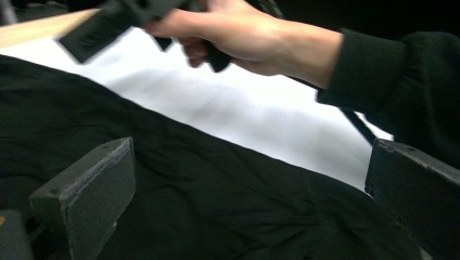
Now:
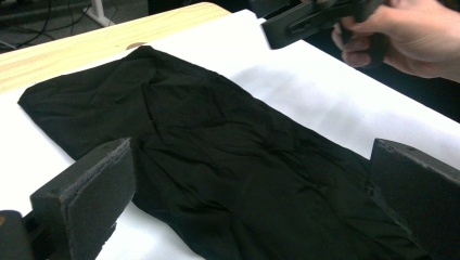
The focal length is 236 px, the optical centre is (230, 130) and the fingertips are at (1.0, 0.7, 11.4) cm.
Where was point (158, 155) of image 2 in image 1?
out of view
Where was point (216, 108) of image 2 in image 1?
[62, 112]
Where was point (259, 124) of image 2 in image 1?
[119, 124]
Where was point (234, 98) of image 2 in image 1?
[88, 99]
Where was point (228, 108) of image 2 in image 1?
[79, 111]
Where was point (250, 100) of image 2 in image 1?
[109, 100]
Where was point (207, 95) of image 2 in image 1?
[52, 99]
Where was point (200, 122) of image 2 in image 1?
[37, 130]
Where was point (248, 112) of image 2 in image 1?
[106, 112]
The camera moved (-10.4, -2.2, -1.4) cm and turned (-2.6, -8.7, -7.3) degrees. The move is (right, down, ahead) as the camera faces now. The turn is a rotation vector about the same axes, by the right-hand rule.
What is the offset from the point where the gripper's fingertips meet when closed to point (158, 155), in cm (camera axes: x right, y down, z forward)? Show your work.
Match in image 1: out of view, so can't triangulate
Depth: about 20.8 cm
Right of the camera = (x - centre x) * depth / focal length = (158 - 230) * 20.8 / 236 = -6.3 cm
Down from the camera = (y - centre y) * depth / focal length = (155 - 130) * 20.8 / 236 = 2.2 cm
Offset = (right, down, depth) - fingertips = (-6.3, 2.2, 20.8) - (1.0, 0.7, 11.4) = (-7.3, 1.5, 9.4) cm
If I closed now, would that point be between the fingertips? no
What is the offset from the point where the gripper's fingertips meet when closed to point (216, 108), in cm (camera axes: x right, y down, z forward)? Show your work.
Match in image 1: (62, 112)
Lens distortion: small
Without the rotation = (62, 112) rotated by (2.6, 8.7, 7.3) degrees = (114, 86)
Shift in x = 114 - 216 = -102 px
Pixels from centre = 114 - 230 = -116 px
Depth = (focal length * move right - pixels from centre * move ahead) / shift = (236 * (-10.4) - (-116) * (-1.4)) / (-102) = (-2454.4 - 162.4) / (-102) = -2616.8 / (-102) = 25.7 cm
Right of the camera = (x - centre x) * depth / focal length = (216 - 230) * 25.7 / 236 = -1.5 cm
Down from the camera = (y - centre y) * depth / focal length = (108 - 130) * 25.7 / 236 = -2.4 cm
Offset = (right, down, depth) - fingertips = (-1.5, -2.4, 25.7) - (1.0, 0.7, 11.4) = (-2.5, -3.1, 14.3) cm
If I closed now, would that point be between the fingertips? no
